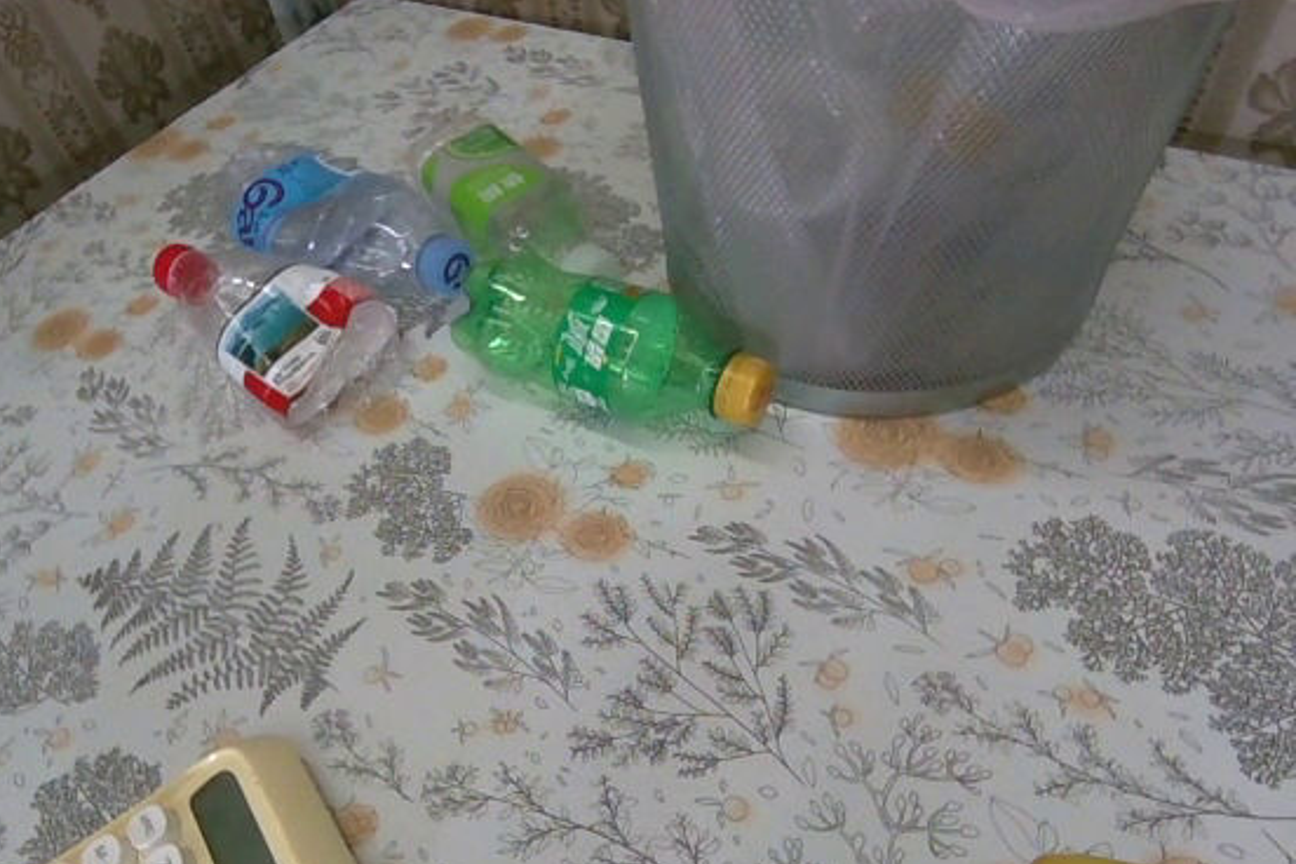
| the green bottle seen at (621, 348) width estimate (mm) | 56 |
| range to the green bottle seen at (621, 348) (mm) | 409 |
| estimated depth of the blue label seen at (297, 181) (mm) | 548 |
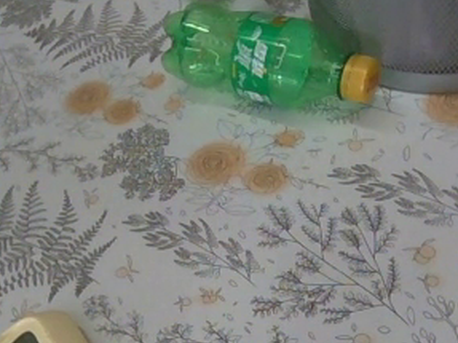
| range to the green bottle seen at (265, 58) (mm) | 418 |
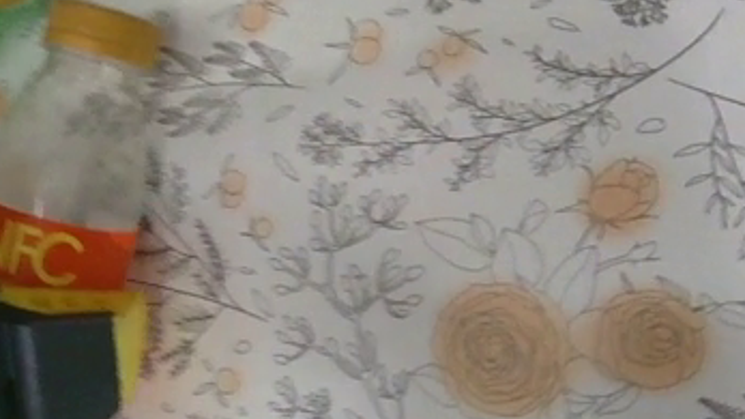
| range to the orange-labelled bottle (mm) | 274 |
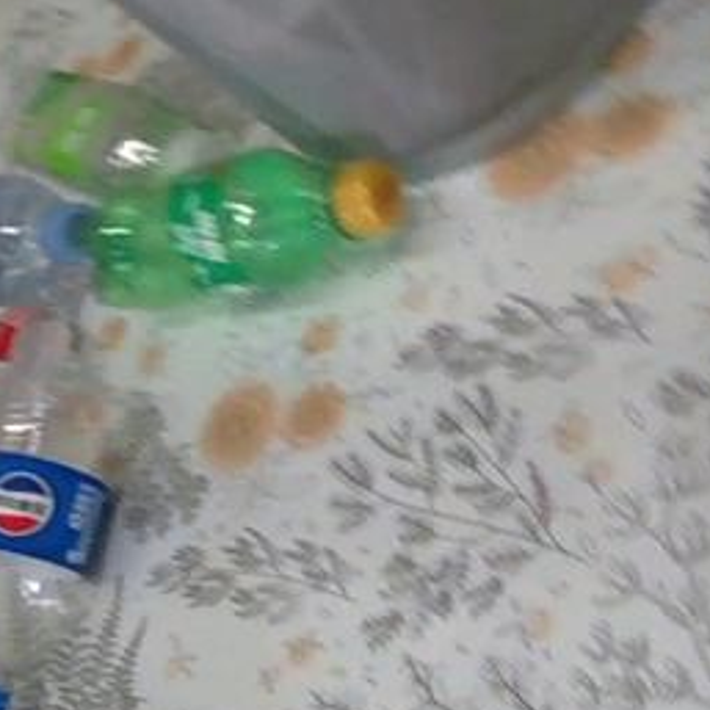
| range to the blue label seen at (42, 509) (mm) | 452 |
